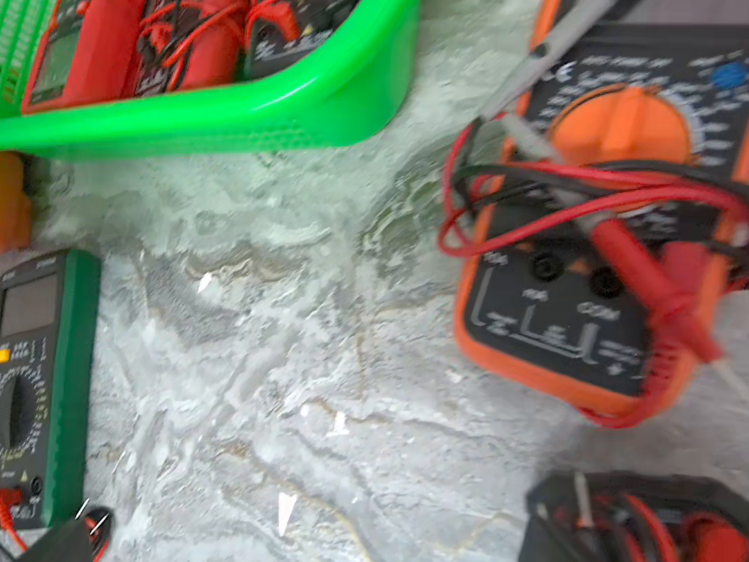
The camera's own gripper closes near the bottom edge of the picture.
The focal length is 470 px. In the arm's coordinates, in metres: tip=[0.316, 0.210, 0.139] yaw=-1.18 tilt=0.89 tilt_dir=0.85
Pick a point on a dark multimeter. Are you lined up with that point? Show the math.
Dark multimeter: at (37, 399)
Where the gripper would land, going straight down: (452, 494)
Gap right in the image ≈ -0.256 m
Gap up in the image ≈ 0.043 m
Image right, in the arm's axes = (cos(yaw), sin(yaw)) = (cos(-1.18), sin(-1.18)) = (0.381, -0.925)
Image up, in the arm's axes = (-sin(yaw), cos(yaw)) = (0.925, 0.381)
Move = gap right × image right + gap up × image up = -0.256 × (0.381, -0.925) + 0.043 × (0.925, 0.381) = (-0.058, 0.253) m
Target = tip + move = (0.316, 0.210) + (-0.058, 0.253) = (0.258, 0.463) m
Length of the move = √((-0.058)² + 0.253²) = 0.260 m
Lined up (within 0.02 m)? 0.260 ≥ 0.02, so no
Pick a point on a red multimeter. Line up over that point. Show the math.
Red multimeter: at (83, 66)
Where the gripper would land, going straight down: (452, 494)
Gap right in the image ≈ -0.197 m
Gap up in the image ≈ 0.234 m
Image right, in the arm's axes = (cos(yaw), sin(yaw)) = (cos(-1.18), sin(-1.18)) = (0.381, -0.925)
Image up, in the arm's axes = (-sin(yaw), cos(yaw)) = (0.925, 0.381)
Move = gap right × image right + gap up × image up = -0.197 × (0.381, -0.925) + 0.234 × (0.925, 0.381) = (0.141, 0.271) m
Target = tip + move = (0.316, 0.210) + (0.141, 0.271) = (0.457, 0.481) m
Length of the move = √(0.141² + 0.271²) = 0.305 m
Already lined up (within 0.02 m)? 0.305 ≥ 0.02, so no
